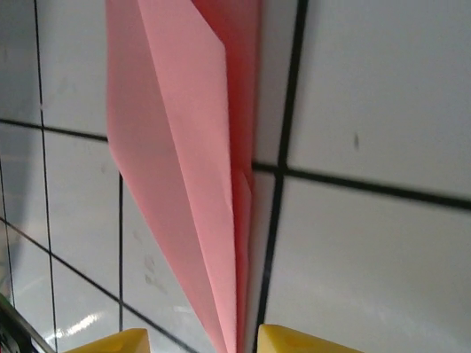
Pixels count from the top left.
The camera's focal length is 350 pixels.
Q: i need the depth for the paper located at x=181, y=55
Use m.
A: 0.151 m
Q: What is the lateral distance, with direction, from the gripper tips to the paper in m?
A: Left 0.008 m
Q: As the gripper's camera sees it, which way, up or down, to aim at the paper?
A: Up
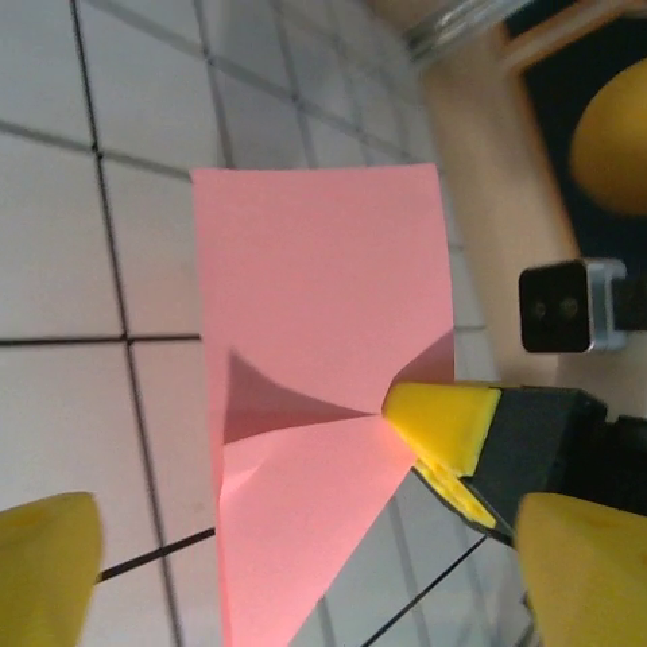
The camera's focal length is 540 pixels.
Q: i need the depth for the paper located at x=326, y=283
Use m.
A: 0.203 m
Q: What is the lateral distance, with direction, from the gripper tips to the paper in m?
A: Right 0.008 m
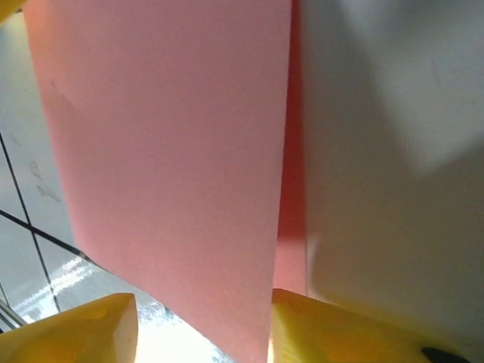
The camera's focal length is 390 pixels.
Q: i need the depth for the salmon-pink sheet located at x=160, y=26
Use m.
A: 0.090 m
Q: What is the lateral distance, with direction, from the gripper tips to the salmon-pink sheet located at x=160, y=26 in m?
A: Left 0.008 m
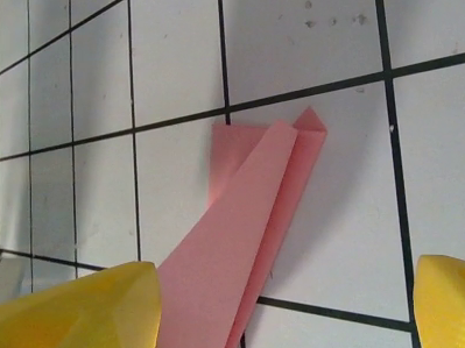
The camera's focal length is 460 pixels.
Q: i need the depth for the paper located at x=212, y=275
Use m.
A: 0.216 m
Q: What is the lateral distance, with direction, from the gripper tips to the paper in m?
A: Left 0.031 m
